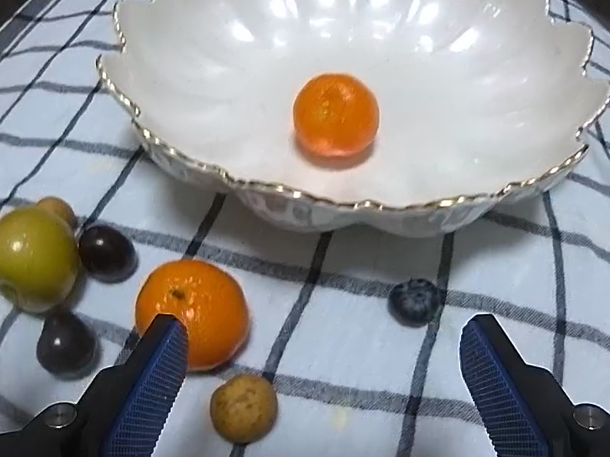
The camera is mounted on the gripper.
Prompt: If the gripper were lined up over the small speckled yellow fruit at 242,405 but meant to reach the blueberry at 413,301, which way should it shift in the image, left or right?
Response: right

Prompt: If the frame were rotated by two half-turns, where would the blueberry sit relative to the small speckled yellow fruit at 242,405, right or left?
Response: right

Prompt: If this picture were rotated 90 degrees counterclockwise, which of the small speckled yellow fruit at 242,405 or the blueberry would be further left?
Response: the blueberry

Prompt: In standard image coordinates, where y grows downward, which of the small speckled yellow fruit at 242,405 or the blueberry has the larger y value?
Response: the small speckled yellow fruit

